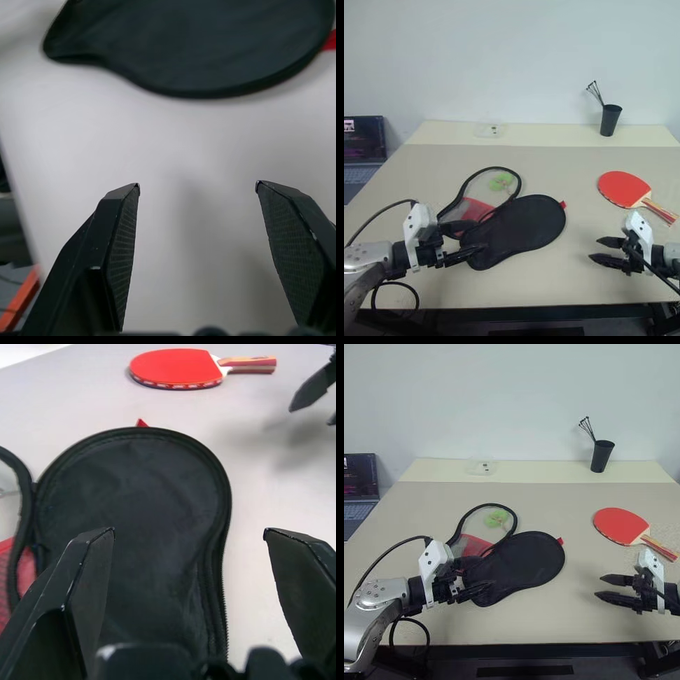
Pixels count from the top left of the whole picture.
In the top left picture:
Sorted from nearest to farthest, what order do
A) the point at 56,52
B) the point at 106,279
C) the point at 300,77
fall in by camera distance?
1. the point at 106,279
2. the point at 300,77
3. the point at 56,52

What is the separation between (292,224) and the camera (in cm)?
7.3

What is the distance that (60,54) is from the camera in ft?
0.893

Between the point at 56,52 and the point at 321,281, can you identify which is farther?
the point at 56,52

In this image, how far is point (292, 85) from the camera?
7.08 inches

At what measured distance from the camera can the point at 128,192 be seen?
8.6 cm

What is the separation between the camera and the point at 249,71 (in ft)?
0.628

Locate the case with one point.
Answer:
(193, 43)

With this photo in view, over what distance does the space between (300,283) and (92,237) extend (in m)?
0.054

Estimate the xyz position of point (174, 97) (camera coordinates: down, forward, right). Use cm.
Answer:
(-5.3, 20.6, 0.5)

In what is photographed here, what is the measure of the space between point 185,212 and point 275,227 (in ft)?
0.198

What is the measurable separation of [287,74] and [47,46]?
240 millimetres

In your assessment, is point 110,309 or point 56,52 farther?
point 56,52

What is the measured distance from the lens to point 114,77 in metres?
0.237

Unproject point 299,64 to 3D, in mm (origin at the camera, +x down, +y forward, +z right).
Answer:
(-69, 183, 88)

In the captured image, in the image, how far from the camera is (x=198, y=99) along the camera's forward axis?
19.9 cm

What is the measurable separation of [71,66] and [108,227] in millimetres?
237

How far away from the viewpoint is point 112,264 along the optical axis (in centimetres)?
6.5
